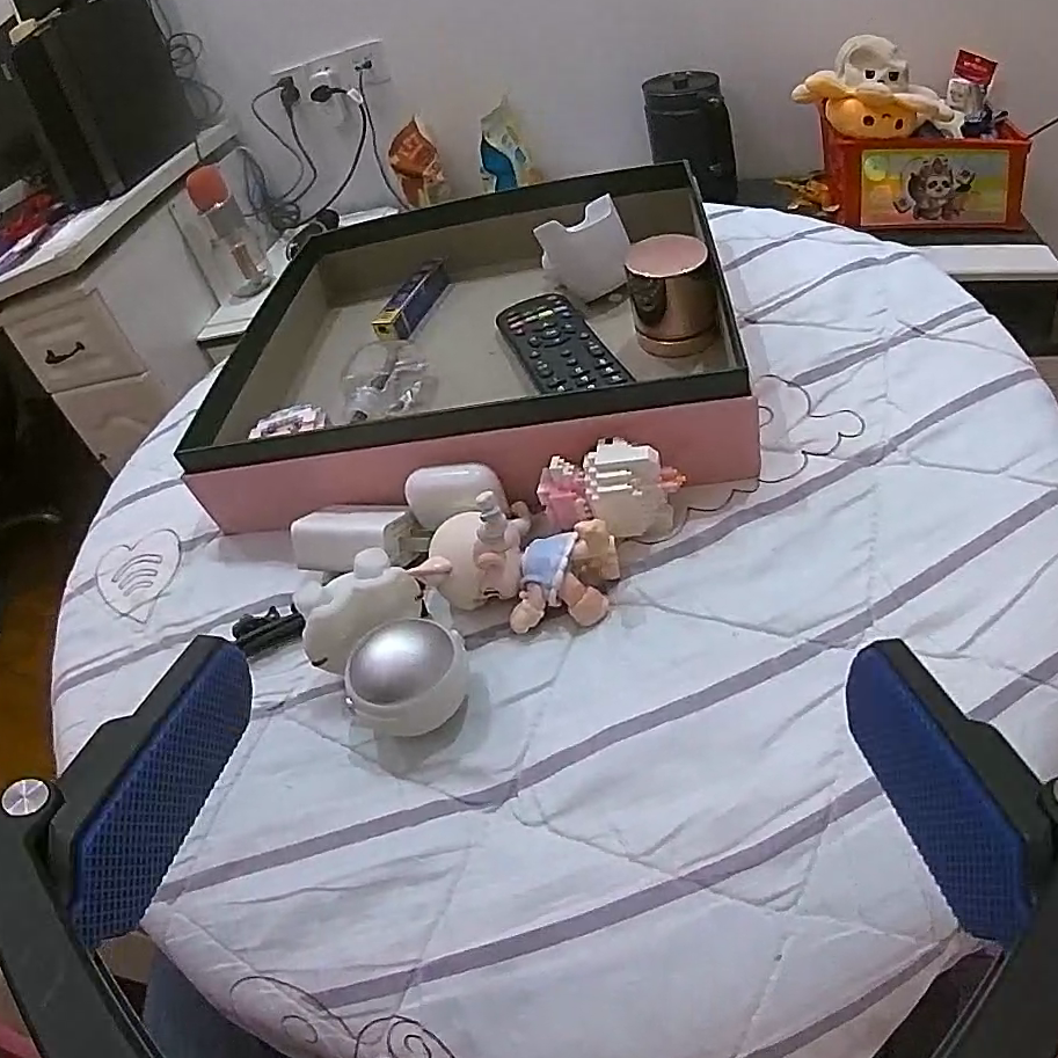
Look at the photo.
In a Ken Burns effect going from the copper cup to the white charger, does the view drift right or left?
Left
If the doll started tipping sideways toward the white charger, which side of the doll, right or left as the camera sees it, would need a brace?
Left
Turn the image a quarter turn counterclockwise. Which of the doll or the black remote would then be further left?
The black remote
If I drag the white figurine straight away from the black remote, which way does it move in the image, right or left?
Left
